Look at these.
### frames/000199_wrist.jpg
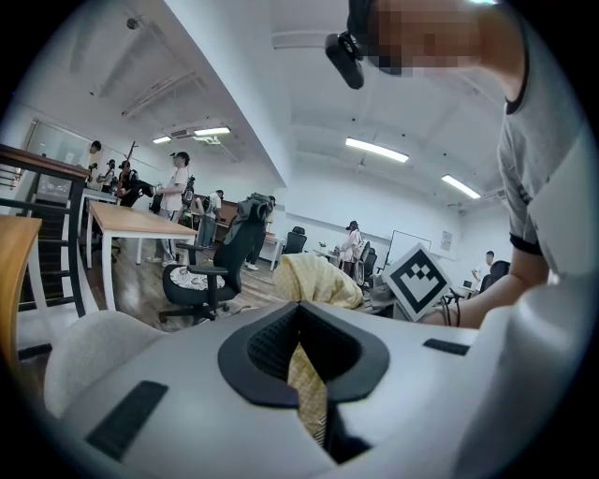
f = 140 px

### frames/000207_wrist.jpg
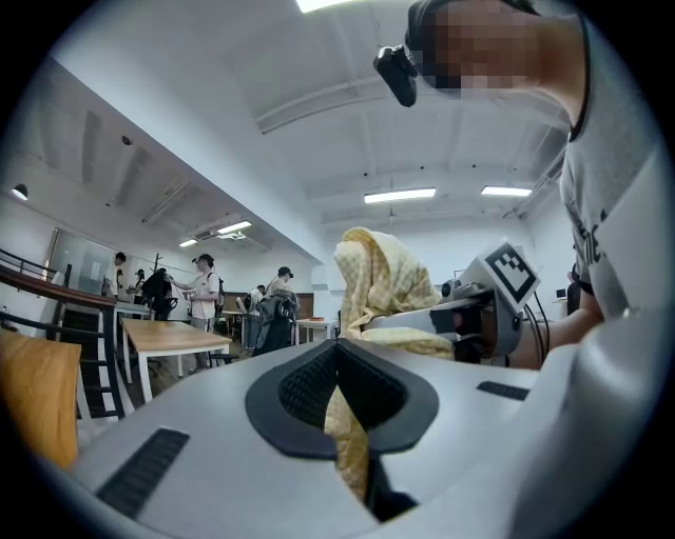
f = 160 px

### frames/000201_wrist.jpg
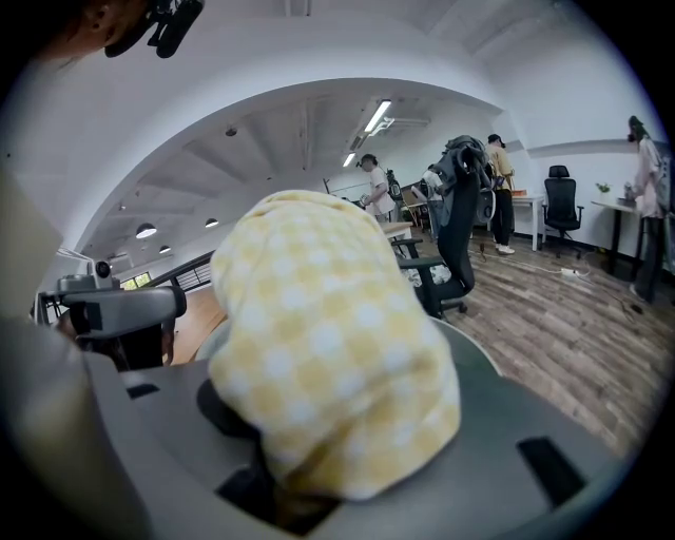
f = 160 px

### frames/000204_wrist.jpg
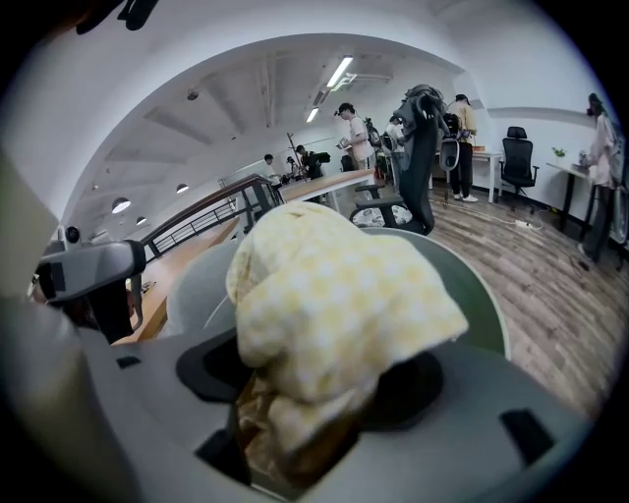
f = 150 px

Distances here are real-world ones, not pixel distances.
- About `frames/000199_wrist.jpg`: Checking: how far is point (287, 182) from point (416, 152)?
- 3.04 m
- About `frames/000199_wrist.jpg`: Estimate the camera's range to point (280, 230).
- 3.59 m
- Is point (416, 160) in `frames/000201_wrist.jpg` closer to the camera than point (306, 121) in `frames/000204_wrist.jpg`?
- yes
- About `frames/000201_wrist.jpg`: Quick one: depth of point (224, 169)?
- 3.52 m
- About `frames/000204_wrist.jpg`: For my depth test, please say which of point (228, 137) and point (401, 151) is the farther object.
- point (228, 137)
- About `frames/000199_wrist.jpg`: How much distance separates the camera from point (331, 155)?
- 3.15 m
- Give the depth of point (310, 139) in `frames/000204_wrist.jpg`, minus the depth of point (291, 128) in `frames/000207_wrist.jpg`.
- 2.95 m
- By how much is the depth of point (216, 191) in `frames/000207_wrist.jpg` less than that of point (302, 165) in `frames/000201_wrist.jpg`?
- 3.86 m
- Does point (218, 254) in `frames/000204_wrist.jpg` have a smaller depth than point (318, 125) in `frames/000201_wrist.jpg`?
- yes
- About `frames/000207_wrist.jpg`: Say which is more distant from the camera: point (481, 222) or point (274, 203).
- point (481, 222)
